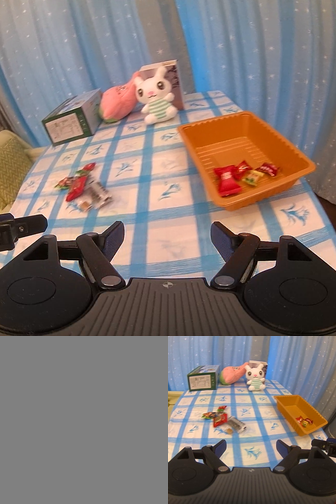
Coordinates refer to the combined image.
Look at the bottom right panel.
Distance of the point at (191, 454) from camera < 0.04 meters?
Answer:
No.
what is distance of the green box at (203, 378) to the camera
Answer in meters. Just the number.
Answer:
0.528
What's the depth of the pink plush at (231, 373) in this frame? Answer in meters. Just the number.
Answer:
0.611
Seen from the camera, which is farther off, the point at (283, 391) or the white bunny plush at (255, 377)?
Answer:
point at (283, 391)
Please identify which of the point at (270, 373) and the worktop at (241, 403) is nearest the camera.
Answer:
worktop at (241, 403)
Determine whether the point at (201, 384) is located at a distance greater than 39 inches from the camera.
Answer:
No.
